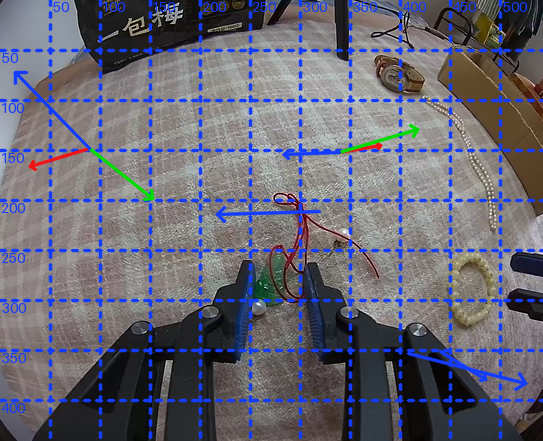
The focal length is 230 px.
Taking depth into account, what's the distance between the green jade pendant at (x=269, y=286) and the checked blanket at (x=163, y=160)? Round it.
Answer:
11 centimeters
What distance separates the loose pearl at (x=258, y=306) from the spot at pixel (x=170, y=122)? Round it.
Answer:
15 centimeters
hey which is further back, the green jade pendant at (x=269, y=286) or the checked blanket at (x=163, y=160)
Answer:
the checked blanket
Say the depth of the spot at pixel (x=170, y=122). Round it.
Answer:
16 centimeters
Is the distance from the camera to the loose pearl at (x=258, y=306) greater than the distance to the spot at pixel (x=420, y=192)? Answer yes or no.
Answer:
no
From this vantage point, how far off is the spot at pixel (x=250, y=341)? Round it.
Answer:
11 centimeters
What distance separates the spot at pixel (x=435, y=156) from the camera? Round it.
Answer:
16 centimeters
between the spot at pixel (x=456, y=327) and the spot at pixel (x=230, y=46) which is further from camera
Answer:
the spot at pixel (x=230, y=46)
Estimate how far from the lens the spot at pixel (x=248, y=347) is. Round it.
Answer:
11 centimeters
